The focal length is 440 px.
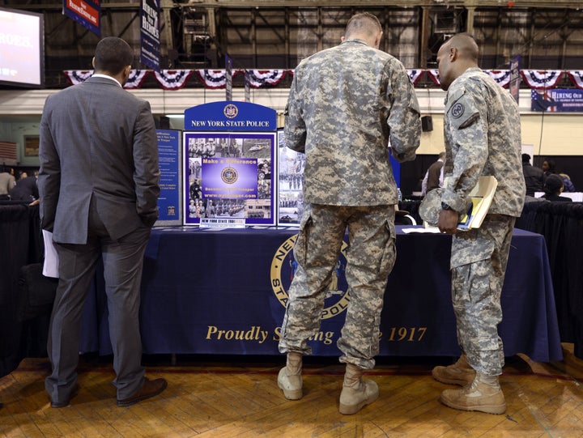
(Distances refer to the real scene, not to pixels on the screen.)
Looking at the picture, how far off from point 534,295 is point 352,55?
1.56 meters

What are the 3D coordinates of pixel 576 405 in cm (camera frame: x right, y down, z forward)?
(134, 87, 204)

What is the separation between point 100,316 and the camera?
2.35m

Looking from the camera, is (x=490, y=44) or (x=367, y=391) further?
(x=490, y=44)

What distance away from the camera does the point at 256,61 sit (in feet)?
46.2

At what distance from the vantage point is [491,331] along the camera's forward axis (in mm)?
1925

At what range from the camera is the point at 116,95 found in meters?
1.86

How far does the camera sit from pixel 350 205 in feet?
5.95

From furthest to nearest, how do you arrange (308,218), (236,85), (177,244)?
(236,85), (177,244), (308,218)

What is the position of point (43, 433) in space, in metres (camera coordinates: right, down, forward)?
(-1.01, 0.87, 1.76)

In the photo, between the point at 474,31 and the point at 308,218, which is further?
the point at 474,31

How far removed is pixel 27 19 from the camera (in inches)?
411

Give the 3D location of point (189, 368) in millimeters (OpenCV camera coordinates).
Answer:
(-572, 836, 2430)

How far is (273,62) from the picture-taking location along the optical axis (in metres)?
14.1

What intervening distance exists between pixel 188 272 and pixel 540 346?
189cm

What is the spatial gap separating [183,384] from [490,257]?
63.3 inches

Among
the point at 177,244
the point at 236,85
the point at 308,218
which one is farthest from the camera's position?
the point at 236,85

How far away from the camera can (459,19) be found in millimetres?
13242

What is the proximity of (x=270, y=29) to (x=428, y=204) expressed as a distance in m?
13.4

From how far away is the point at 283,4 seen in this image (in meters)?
13.3

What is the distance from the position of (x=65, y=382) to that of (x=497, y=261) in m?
2.02

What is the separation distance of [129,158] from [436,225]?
4.72 feet

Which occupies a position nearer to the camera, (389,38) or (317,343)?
(317,343)
